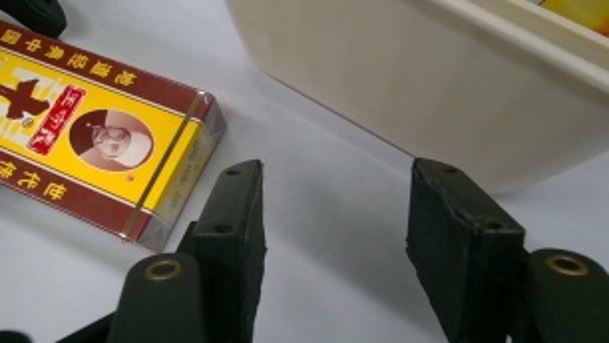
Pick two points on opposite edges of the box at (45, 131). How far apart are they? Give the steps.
True size ≈ 5.8 cm
Edge pixels: (20, 191), (81, 50)
Apparent size = sqrt((81 - 20)^2 + (191 - 50)^2) = 154 px
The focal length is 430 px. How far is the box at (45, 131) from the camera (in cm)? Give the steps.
Depth = focal length * true size / apparent size = 430 * 5.8 / 154 = 16.2 cm
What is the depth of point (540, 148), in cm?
11.0
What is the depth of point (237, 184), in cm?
9.4
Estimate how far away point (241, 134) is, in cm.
17.9
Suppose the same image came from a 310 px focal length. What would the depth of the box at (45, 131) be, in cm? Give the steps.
Depth = focal length * true size / apparent size = 310 * 5.8 / 154 = 11.7 cm
